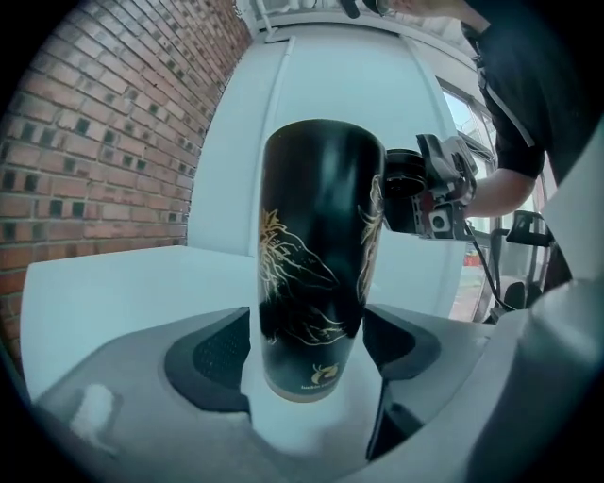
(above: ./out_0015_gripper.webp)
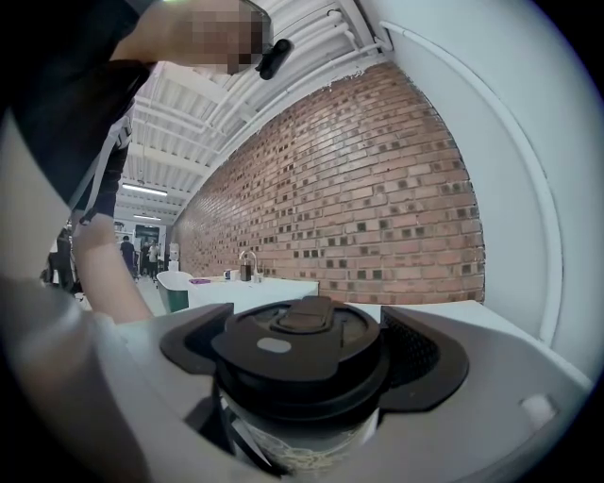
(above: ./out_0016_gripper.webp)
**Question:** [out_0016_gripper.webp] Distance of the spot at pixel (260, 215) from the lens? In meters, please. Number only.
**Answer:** 1.190

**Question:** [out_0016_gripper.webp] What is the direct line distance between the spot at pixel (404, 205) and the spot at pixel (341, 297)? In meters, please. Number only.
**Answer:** 0.568

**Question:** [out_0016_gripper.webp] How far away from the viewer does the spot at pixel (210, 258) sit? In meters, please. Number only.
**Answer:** 1.791

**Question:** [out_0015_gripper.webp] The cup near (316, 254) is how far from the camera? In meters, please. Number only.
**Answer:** 0.071

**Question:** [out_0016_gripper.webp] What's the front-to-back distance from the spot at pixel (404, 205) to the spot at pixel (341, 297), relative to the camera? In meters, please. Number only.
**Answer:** 0.138

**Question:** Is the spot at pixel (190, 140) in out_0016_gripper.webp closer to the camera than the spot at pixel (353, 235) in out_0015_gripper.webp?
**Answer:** No

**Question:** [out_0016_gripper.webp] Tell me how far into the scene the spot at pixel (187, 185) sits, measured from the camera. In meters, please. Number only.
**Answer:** 3.129

